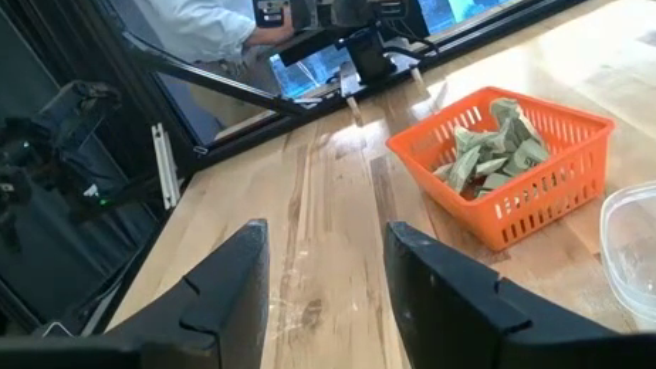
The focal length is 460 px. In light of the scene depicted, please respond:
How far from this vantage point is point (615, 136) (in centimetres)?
40.3

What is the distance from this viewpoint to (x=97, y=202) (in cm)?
88.9

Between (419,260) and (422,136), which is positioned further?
(422,136)

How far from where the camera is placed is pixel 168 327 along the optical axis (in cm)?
6.0

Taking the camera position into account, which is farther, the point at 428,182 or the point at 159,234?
the point at 159,234

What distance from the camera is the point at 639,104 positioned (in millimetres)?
428

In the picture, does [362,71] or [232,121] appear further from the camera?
[232,121]

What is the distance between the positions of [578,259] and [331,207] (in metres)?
0.25

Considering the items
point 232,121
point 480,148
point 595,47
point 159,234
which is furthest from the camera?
point 232,121

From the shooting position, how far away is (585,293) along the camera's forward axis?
28.6 cm

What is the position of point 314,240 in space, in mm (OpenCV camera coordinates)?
(-15, 55, 466)

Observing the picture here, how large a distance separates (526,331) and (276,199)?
0.54 meters

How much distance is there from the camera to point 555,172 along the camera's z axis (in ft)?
1.05

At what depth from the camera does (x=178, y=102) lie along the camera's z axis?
82.6 cm

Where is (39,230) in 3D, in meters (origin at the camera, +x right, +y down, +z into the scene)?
(-1.538, 0.248, 2.327)

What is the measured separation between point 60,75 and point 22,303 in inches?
52.46

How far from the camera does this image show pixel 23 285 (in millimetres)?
2182

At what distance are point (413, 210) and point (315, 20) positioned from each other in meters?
0.26

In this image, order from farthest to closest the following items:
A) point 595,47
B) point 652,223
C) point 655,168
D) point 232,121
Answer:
point 232,121 > point 595,47 > point 655,168 > point 652,223

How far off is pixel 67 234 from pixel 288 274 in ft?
8.23

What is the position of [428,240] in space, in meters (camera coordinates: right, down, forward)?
(0.020, 0.011, 0.096)

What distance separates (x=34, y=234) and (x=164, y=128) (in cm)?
198.9

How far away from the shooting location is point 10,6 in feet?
7.76
